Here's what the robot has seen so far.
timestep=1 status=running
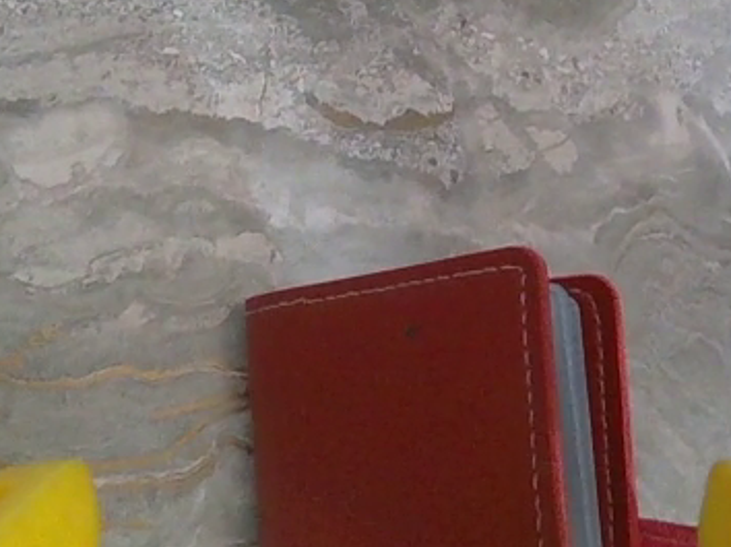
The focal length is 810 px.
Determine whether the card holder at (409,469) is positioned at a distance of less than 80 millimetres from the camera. No.
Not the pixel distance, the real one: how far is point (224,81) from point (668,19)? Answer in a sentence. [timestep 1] The actual distance between point (224,81) and point (668,19) is close to 145 millimetres.
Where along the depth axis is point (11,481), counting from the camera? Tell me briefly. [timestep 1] The camera sees point (11,481) at a depth of 86 millimetres.
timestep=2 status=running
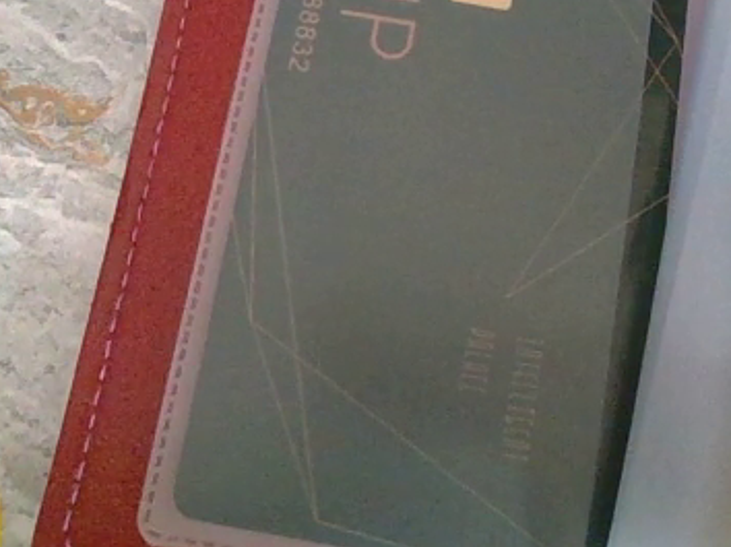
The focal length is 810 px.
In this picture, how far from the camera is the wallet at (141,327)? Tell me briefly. The camera depth at the wallet at (141,327) is 104 millimetres.
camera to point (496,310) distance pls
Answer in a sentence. Relative to the camera, point (496,310) sits at a depth of 103 millimetres.
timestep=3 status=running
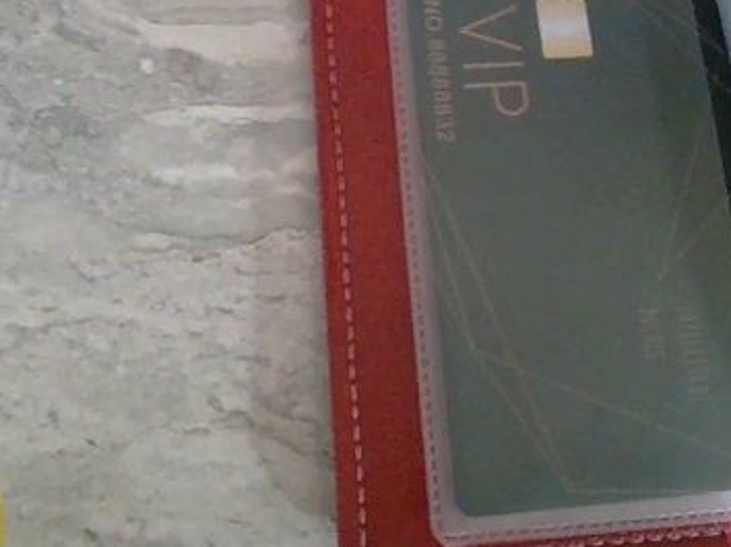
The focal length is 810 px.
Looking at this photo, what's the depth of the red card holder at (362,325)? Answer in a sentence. The estimated depth of the red card holder at (362,325) from the camera is 127 millimetres.
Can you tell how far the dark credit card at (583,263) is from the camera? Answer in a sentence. Along the camera's viewing axis, the dark credit card at (583,263) is 126 millimetres out.
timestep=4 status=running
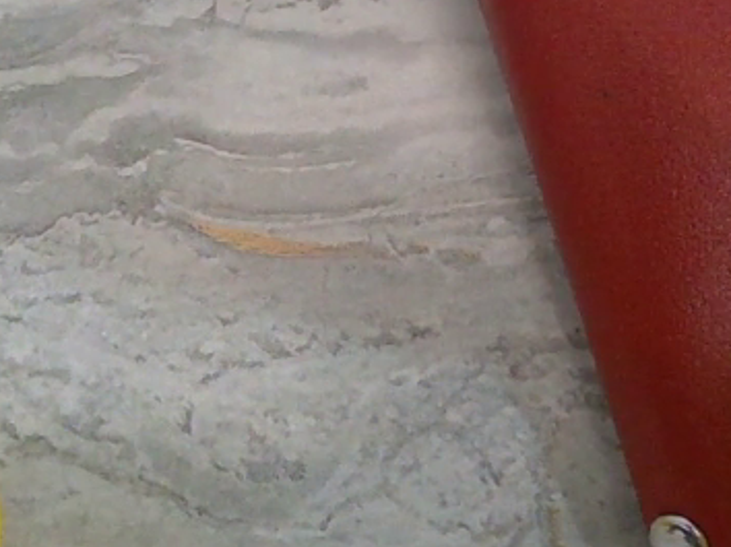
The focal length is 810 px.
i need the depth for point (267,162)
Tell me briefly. In camera coordinates, point (267,162) has a depth of 109 millimetres.
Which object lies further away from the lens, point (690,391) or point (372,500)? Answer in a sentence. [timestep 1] From the camera's viewpoint, the farther of point (690,391) and point (372,500) is point (690,391).
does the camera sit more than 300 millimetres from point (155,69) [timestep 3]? No.
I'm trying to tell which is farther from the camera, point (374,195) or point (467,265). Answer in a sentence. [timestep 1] Of point (374,195) and point (467,265), the more distant from the viewpoint is point (374,195).
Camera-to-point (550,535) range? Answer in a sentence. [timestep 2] The distance between the camera and point (550,535) comes out to 99 millimetres.
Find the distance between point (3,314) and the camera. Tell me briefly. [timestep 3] Point (3,314) has a depth from the camera of 129 millimetres.
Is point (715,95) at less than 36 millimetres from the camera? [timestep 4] No.
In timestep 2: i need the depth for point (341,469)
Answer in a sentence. Relative to the camera, point (341,469) sits at a depth of 101 millimetres.
